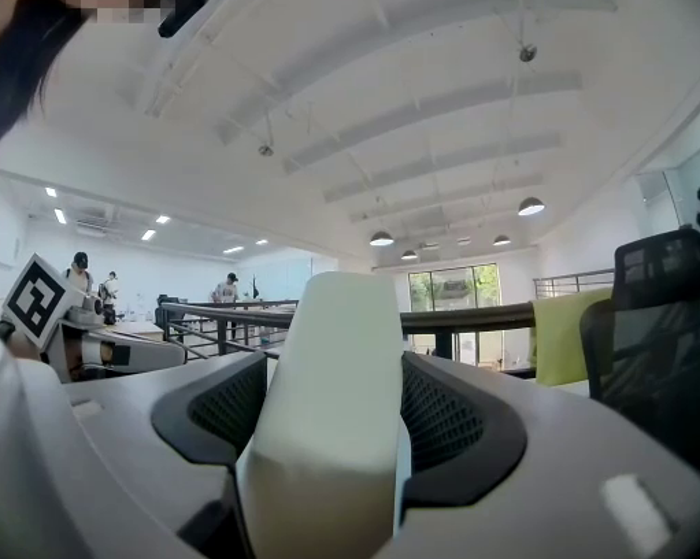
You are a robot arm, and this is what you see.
Of the surface at (159, 289) and the surface at (345, 73), is the latter farther from the camera? (yes/no)
no
Is the surface at (300, 200) less than 28ft from the camera? (yes/no)
yes
Camera distance of the surface at (229, 99), in feet? Use a full sentence.
In camera coordinates, the surface at (229, 99) has a depth of 6.1ft.
What's the depth to the surface at (380, 215), in feet? Use a full sentence.
From the look of it, the surface at (380, 215) is 18.1ft from the camera.
Distance of the surface at (258, 255) from camera < 10ft? (yes/no)
no
Quick sanity check: the surface at (513, 355) more than 10ft out from the camera? (yes/no)
yes
